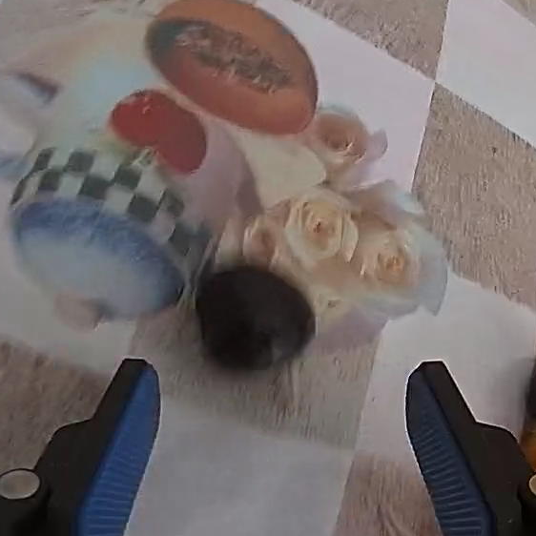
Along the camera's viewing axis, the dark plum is 134 mm out.
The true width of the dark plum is 29 mm.
